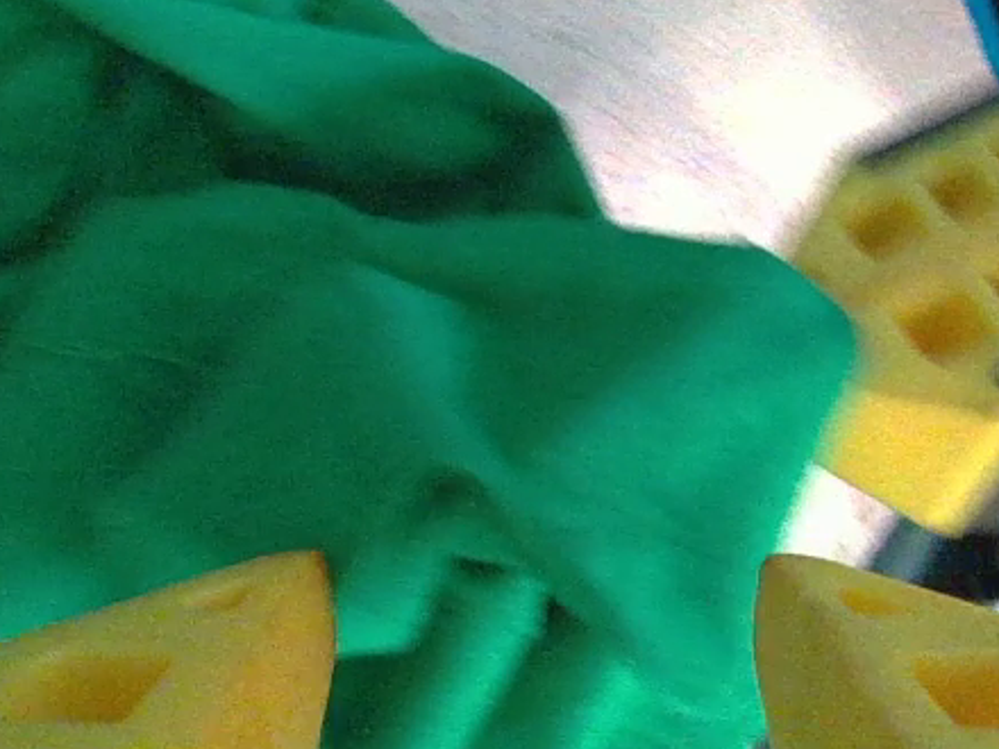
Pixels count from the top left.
1. From the camera, how far is the green cloth near (198, 268), in mm? Roughly is fine. Use a full sentence.
The image puts the green cloth near (198, 268) at a depth of 152 mm.
2. How far to the left or right of where the gripper is pointing is the green cloth near (198, 268), in mm? Roughly is fine. Use a full sentence.
Lining my fingers up with the green cloth near (198, 268) takes a sideways move of 59 mm left.
3. What vertical offset, in the gripper frame, lies between the green cloth near (198, 268) and the gripper's approach axis, in mm? Roughly is fine. Use a full sentence.
In the wrist camera image, the vertical offset of the green cloth near (198, 268) from the gripper's pointing line is 5 mm up.
